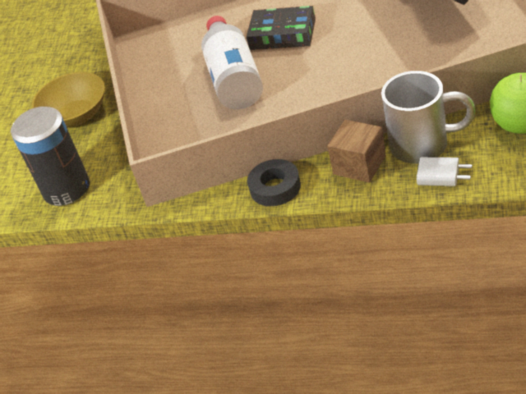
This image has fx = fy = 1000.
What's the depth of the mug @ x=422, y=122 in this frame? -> The distance from the camera to the mug @ x=422, y=122 is 1.19 metres.
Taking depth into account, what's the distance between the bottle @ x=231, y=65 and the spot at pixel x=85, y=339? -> The estimated distance from the spot at pixel x=85, y=339 to the bottle @ x=231, y=65 is 1.06 metres.
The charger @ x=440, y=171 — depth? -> From the viewpoint of this photo, the charger @ x=440, y=171 is 1.20 metres away.
